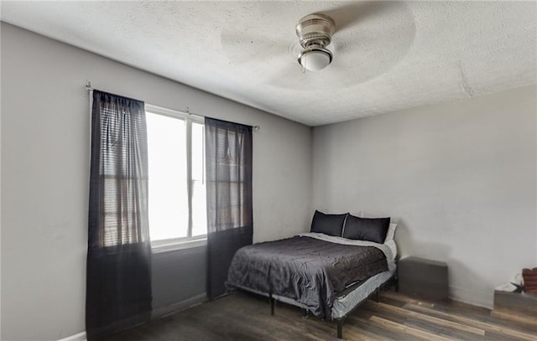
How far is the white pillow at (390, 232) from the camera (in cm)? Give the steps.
Edges: (393, 223), (388, 242)
True size ≈ 27.7 cm
Size in the image = √((393 − 388)² + (242 − 223)²) = 20 px
Focal length ≈ 280 px
Distance = focal length × true size / size in the image = 280 × 27.7 / 20 = 387.8 cm
